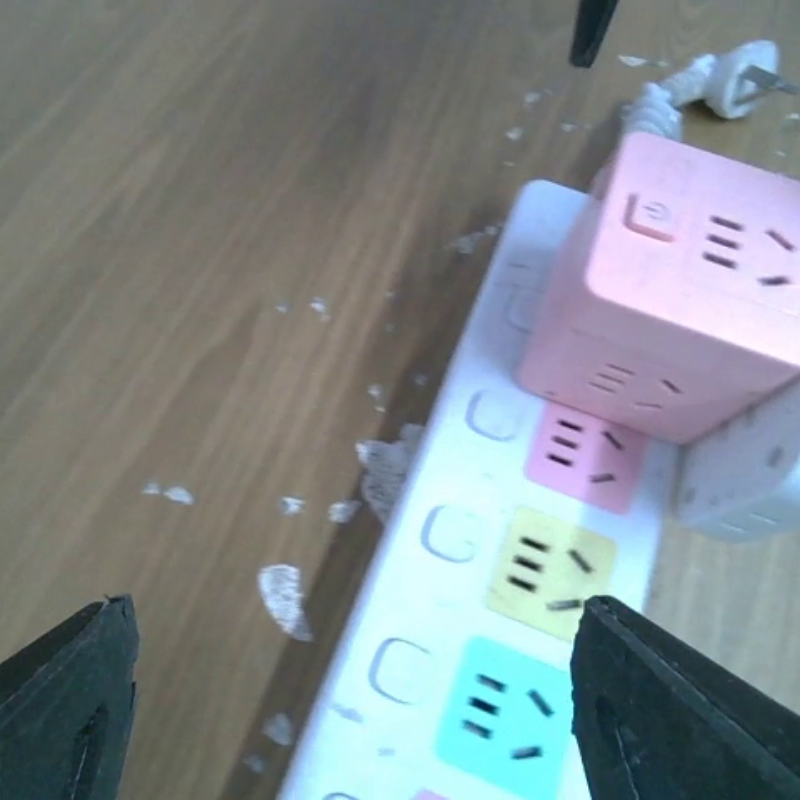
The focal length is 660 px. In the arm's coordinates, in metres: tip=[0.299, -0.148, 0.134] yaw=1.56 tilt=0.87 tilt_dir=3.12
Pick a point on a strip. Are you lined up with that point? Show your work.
Strip: pixel (390, 667)
Spot straight below the gripper: (347, 669)
Offset right in the image ≈ 0.012 m
Offset up in the image ≈ 0.000 m
Image right, in the arm's axes = (cos(yaw), sin(yaw)) = (cos(1.56), sin(1.56)) = (0.011, 1.000)
Image up, in the arm's axes = (-sin(yaw), cos(yaw)) = (-1.000, 0.011)
Move = offset right × image right + offset up × image up = 0.012 × (0.011, 1.000) + 0.000 × (-1.000, 0.011) = (0.000, 0.012) m
Target = tip + move = (0.299, -0.148) + (0.000, 0.012) = (0.299, -0.136) m
Length of the move = √(0.000² + 0.012²) = 0.012 m
Lined up (within 0.02 m)? 0.012 < 0.02, so yes
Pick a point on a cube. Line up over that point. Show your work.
Cube: pixel (690, 284)
Spot straight below the gripper: (347, 669)
Offset right in the image ≈ 0.086 m
Offset up in the image ≈ 0.086 m
Image right, in the arm's axes = (cos(yaw), sin(yaw)) = (cos(1.56), sin(1.56)) = (0.011, 1.000)
Image up, in the arm's axes = (-sin(yaw), cos(yaw)) = (-1.000, 0.011)
Move = offset right × image right + offset up × image up = 0.086 × (0.011, 1.000) + 0.086 × (-1.000, 0.011) = (-0.085, 0.087) m
Target = tip + move = (0.299, -0.148) + (-0.085, 0.087) = (0.214, -0.061) m
Length of the move = √((-0.085)² + 0.087²) = 0.122 m
Already lined up (within 0.02 m)? 0.122 ≥ 0.02, so no
